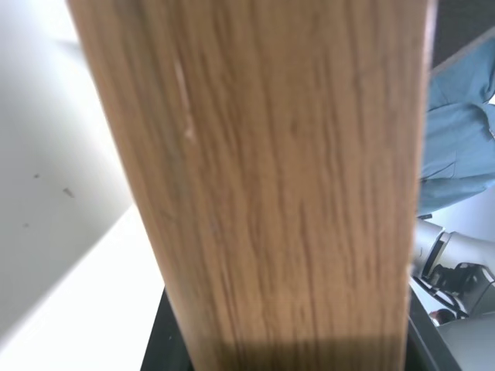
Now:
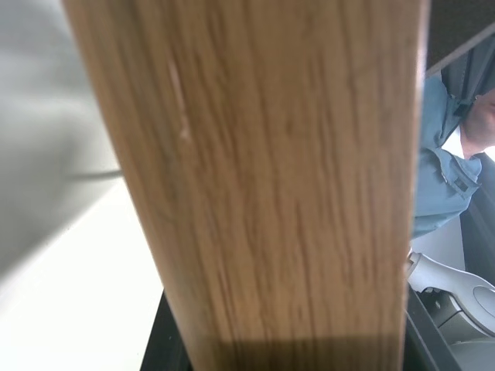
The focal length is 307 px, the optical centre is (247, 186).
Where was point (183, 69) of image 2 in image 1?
moved
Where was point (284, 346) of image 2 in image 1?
moved
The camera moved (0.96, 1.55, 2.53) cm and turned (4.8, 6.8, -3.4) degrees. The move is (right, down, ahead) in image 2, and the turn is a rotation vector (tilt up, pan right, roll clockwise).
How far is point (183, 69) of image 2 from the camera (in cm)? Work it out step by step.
In image 1: it moved, so can't triangulate
Depth by eye ~ 4.5 cm
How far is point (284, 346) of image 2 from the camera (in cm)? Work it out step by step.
In image 1: it moved, so can't triangulate
Depth by eye ~ 6.2 cm
